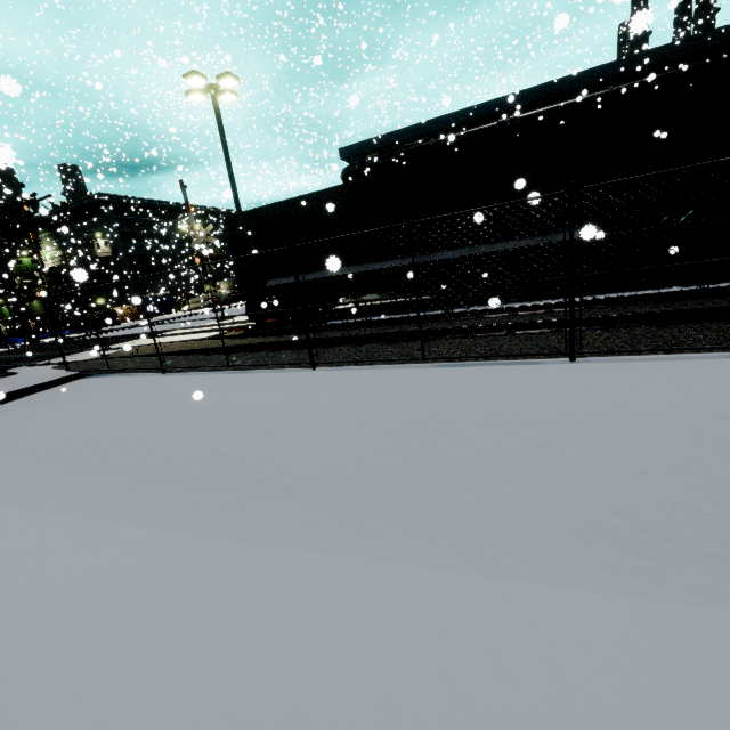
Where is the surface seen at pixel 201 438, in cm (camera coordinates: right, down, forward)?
(-207, 93, 462)

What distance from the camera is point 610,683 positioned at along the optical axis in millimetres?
1195

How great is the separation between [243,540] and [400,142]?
28.8 metres

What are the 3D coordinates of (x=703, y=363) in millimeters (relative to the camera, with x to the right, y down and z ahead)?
(3862, -20, 4168)

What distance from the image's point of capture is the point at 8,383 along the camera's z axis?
9.65 m

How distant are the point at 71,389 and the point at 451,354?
8.70m

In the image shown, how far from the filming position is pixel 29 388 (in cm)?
879

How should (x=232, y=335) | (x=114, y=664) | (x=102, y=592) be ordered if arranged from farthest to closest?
(x=232, y=335)
(x=102, y=592)
(x=114, y=664)

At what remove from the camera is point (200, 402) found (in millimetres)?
5676

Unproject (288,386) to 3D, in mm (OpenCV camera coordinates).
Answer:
(-1243, 341, 5891)

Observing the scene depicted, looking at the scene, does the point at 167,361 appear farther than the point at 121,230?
No

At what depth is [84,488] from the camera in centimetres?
419

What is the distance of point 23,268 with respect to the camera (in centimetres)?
4878

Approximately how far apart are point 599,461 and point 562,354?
2439mm

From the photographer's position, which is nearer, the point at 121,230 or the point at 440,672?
the point at 440,672

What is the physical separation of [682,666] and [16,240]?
226 ft

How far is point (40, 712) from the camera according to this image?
138 cm

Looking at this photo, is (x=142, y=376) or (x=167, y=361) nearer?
(x=142, y=376)

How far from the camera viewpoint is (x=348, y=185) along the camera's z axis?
10969 millimetres

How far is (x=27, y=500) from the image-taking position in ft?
13.5

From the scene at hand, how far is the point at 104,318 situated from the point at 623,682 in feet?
161

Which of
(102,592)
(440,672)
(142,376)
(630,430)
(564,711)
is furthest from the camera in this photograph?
(142,376)

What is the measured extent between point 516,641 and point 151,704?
137cm
